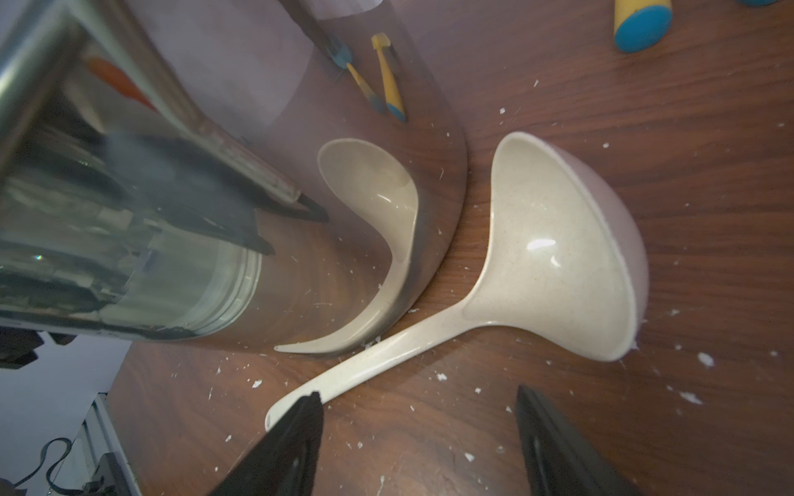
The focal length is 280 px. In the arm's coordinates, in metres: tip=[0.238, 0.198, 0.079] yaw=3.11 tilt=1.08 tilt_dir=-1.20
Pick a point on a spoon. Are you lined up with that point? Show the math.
Spoon: at (536, 249)
Going straight down, the gripper lands at: (482, 408)
Offset right in the image ≈ 0.044 m
Offset up in the image ≈ 0.062 m
Image right, in the arm's axes = (cos(yaw), sin(yaw)) = (cos(3.11), sin(3.11)) = (-1.000, 0.032)
Image up, in the arm's axes = (-sin(yaw), cos(yaw)) = (-0.032, -1.000)
Move = offset right * image right + offset up * image up = 0.044 * (-1.000, 0.032) + 0.062 * (-0.032, -1.000) = (-0.046, -0.061) m
Goal = tip + move = (0.238, 0.198) + (-0.046, -0.061) = (0.192, 0.137) m
Length of the move = sqrt((-0.046)^2 + (-0.061)^2) = 0.076 m
Lined up (within 0.02 m)? 0.076 >= 0.02, so no
